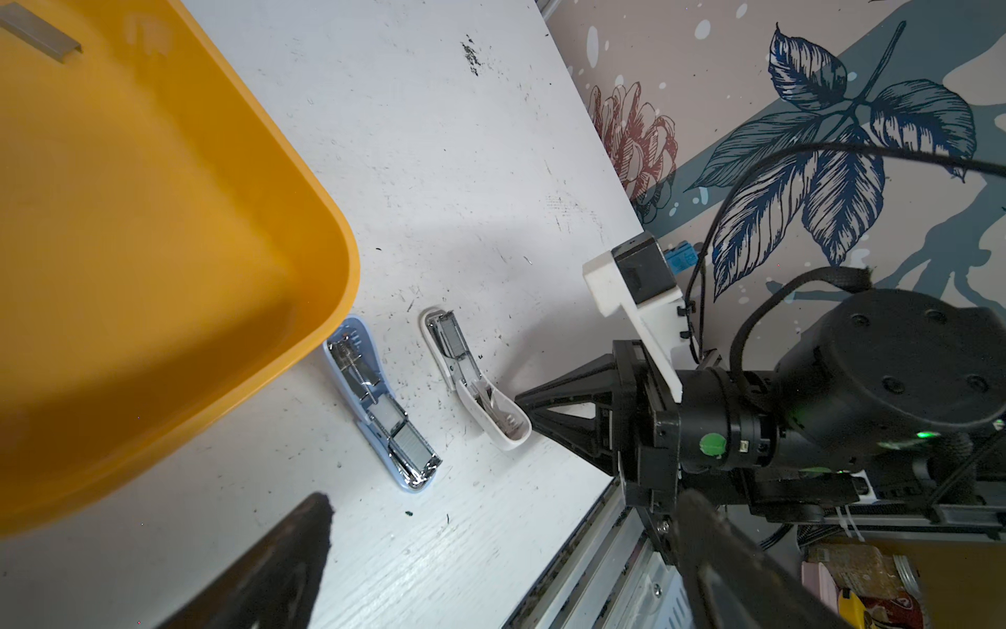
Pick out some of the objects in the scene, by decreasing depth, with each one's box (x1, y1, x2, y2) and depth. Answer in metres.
1. gray metal piece: [553, 509, 643, 629]; 0.274 m
2. white plastic tool: [420, 307, 532, 450]; 0.253 m

